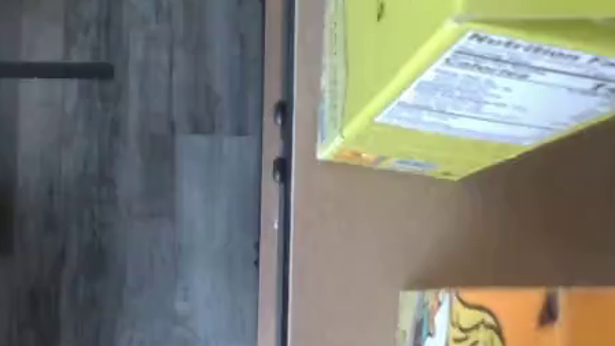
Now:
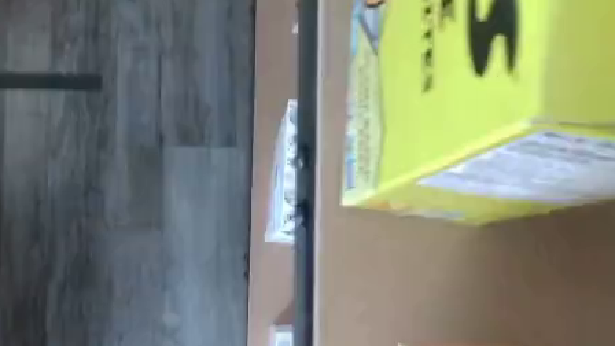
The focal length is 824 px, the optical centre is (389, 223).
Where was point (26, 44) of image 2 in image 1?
[40, 34]
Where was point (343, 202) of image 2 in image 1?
[318, 155]
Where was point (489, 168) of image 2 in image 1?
[437, 92]
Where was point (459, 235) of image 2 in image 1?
[439, 193]
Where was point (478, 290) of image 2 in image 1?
[455, 245]
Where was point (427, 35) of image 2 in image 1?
out of view
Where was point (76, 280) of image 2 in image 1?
[88, 268]
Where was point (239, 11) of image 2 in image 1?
[250, 1]
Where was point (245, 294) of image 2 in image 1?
[255, 282]
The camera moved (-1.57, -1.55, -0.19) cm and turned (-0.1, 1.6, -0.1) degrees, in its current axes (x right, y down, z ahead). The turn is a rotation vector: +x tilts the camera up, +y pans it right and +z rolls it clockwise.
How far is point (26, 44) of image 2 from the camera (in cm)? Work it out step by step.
Match in image 1: (40, 34)
Lens distortion: small
Without the rotation = (40, 34) rotated by (0.1, -1.6, 0.1) degrees = (13, 30)
Disparity in y = 30 − 44 = -14 px
Pixels from centre = 30 − 223 = -193 px
Depth = (focal length × move down − pixels from centre × move ahead) ÷ disparity = (824 × (-1.55) − (-193) × (-0.19)) ÷ (-14) = (-1277.2 − 36.67) ÷ (-14) = -1313.87 ÷ (-14) = 93.8 cm
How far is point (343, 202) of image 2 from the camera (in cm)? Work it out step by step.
Match in image 1: (318, 155)
Lens distortion: small
Without the rotation = (318, 155) rotated by (0.1, -1.6, 0.1) degrees = (295, 153)
Disparity in y = 153 − 202 = -49 px
Pixels from centre = 153 − 223 = -70 px
Depth = (focal length × move down − pixels from centre × move ahead) ÷ disparity = (824 × (-1.55) − (-70) × (-0.19)) ÷ (-49) = (-1277.2 − 13.3) ÷ (-49) = -1290.5 ÷ (-49) = 26.3 cm
